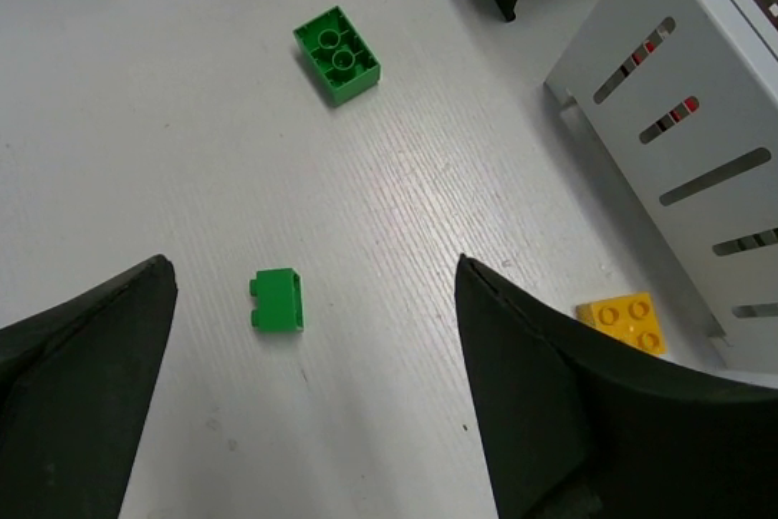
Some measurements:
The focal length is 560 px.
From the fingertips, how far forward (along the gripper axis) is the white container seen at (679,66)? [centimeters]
11.0 centimeters
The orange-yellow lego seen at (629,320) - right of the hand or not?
yes
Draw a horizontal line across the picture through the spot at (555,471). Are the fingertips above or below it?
above
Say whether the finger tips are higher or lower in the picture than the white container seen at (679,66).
lower
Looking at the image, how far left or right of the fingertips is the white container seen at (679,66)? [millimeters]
right by 147 millimeters
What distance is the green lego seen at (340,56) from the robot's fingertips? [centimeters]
21.1 centimeters
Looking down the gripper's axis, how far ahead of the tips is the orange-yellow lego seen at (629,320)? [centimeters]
5.6 centimeters
